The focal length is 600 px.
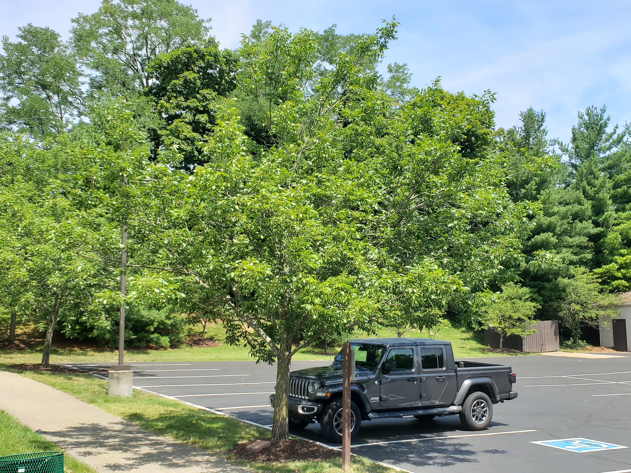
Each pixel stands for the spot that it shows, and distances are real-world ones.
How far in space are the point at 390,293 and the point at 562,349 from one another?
3557cm

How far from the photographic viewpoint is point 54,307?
2092cm

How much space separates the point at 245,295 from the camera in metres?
9.32

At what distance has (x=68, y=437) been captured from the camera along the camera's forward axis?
32.5 ft

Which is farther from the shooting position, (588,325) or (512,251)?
(588,325)

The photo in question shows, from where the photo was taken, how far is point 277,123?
34.1ft

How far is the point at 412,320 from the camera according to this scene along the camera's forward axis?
31.1 ft

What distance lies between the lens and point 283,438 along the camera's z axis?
31.0 ft

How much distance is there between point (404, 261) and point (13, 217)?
1829 centimetres

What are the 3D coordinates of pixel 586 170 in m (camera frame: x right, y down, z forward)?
(21.27, -5.20, 46.59)

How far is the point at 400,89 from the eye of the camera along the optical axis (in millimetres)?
40626

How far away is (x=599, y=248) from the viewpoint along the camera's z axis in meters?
45.1

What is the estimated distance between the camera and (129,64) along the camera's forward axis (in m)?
39.0

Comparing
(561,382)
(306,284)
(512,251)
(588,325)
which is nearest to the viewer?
(306,284)

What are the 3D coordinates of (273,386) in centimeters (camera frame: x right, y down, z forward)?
(-127, 462, 1864)

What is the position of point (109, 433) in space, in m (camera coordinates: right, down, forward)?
(-3.50, 3.36, 10.40)

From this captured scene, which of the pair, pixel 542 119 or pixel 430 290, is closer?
pixel 430 290

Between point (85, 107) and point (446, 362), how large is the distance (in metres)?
35.5

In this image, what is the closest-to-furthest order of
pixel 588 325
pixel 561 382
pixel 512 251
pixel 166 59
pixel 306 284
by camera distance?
pixel 306 284 < pixel 512 251 < pixel 561 382 < pixel 166 59 < pixel 588 325

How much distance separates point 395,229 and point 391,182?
0.78 meters

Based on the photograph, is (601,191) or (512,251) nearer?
(512,251)

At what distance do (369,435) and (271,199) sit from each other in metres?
5.52

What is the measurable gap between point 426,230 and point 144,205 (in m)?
4.38
